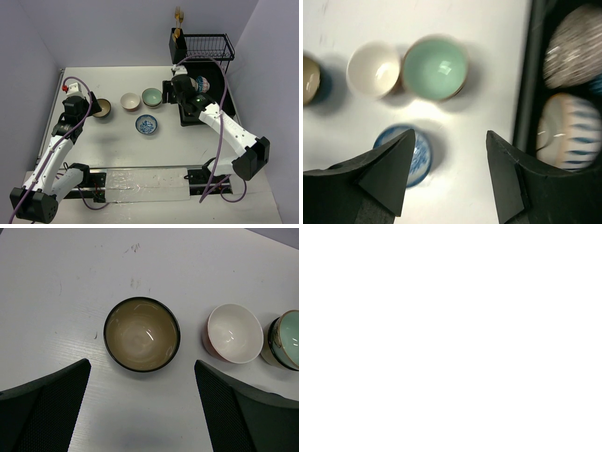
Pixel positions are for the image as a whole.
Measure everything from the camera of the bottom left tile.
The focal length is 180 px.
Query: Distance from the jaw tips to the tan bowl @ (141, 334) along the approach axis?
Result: 14.4 cm.
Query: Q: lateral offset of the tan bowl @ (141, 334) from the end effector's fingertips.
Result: Left by 1.0 cm.
